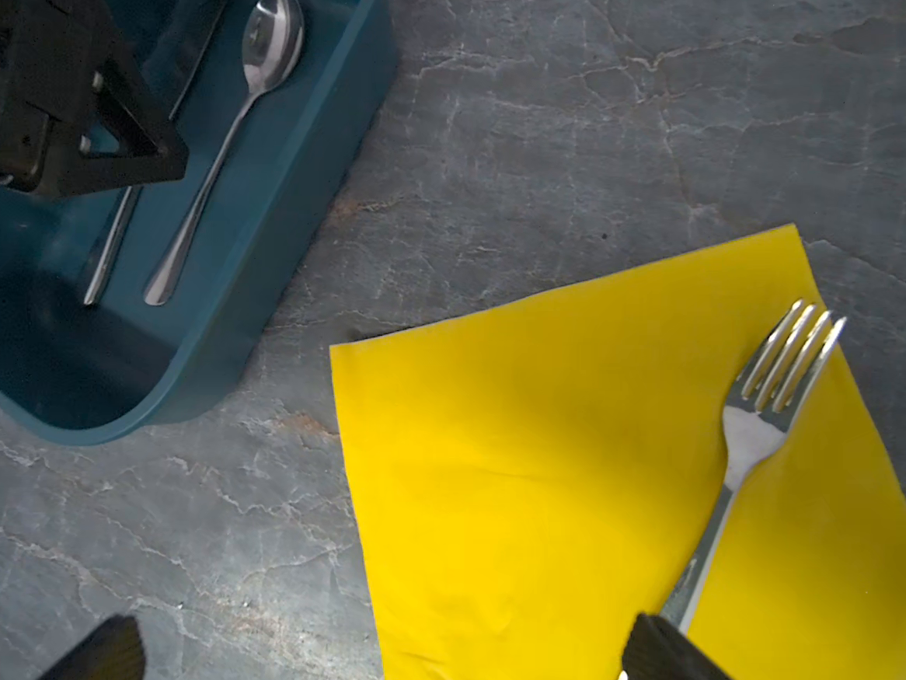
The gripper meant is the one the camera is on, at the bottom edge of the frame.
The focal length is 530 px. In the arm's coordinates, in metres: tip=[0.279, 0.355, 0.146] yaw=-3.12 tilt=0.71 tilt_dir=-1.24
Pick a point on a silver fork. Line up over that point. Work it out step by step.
Silver fork: pixel (759, 446)
Where the gripper would land: (456, 541)
Offset right in the image ≈ 0.115 m
Offset up in the image ≈ 0.035 m
Image right, in the arm's axes = (cos(yaw), sin(yaw)) = (cos(-3.12), sin(-3.12)) = (-1.000, -0.022)
Image up, in the arm's axes = (-sin(yaw), cos(yaw)) = (0.022, -1.000)
Move = offset right · image right + offset up · image up = 0.115 · (-1.000, -0.022) + 0.035 · (0.022, -1.000) = (-0.114, -0.038) m
New position = tip + move = (0.279, 0.355) + (-0.114, -0.038) = (0.165, 0.317) m
Distance to move = √((-0.114)² + (-0.038)²) = 0.120 m
Lined up before moving (within 0.02 m)? 0.120 ≥ 0.02, so no
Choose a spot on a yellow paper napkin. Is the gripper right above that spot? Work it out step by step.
Yellow paper napkin: pixel (516, 502)
Where the gripper would land: (456, 541)
Offset right in the image ≈ 0.025 m
Offset up in the image ≈ 0.014 m
Image right, in the arm's axes = (cos(yaw), sin(yaw)) = (cos(-3.12), sin(-3.12)) = (-1.000, -0.022)
Image up, in the arm's axes = (-sin(yaw), cos(yaw)) = (0.022, -1.000)
Move = offset right · image right + offset up · image up = 0.025 · (-1.000, -0.022) + 0.014 · (0.022, -1.000) = (-0.025, -0.015) m
New position = tip + move = (0.279, 0.355) + (-0.025, -0.015) = (0.254, 0.340) m
Distance to move = √((-0.025)² + (-0.015)²) = 0.029 m
Lined up (within 0.02 m)? 0.029 ≥ 0.02, so no
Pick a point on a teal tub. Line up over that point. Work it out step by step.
Teal tub: pixel (337, 164)
Where the gripper would land: (456, 541)
Offset right in the image ≈ -0.046 m
Offset up in the image ≈ 0.155 m
Image right, in the arm's axes = (cos(yaw), sin(yaw)) = (cos(-3.12), sin(-3.12)) = (-1.000, -0.022)
Image up, in the arm's axes = (-sin(yaw), cos(yaw)) = (0.022, -1.000)
Move = offset right · image right + offset up · image up = -0.046 · (-1.000, -0.022) + 0.155 · (0.022, -1.000) = (0.049, -0.154) m
New position = tip + move = (0.279, 0.355) + (0.049, -0.154) = (0.328, 0.201) m
Distance to move = √(0.049² + (-0.154)²) = 0.162 m
Lined up before moving (within 0.02 m)? 0.162 ≥ 0.02, so no
